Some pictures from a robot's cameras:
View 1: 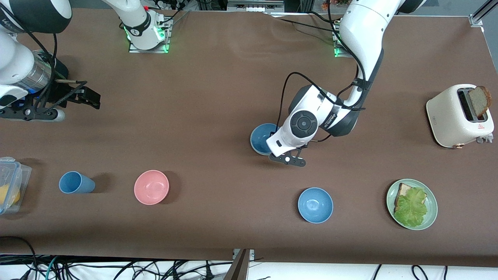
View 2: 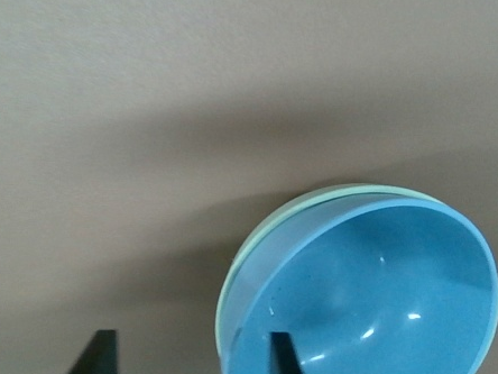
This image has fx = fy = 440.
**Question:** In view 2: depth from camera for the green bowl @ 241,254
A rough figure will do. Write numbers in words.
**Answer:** Twenty centimetres.

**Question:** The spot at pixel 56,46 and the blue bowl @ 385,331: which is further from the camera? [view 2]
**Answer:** The blue bowl @ 385,331.

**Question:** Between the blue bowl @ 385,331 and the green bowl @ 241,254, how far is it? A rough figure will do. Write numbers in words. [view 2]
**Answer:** Eleven centimetres.

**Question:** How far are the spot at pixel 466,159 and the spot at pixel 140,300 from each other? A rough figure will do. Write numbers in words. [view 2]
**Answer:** Twenty centimetres.

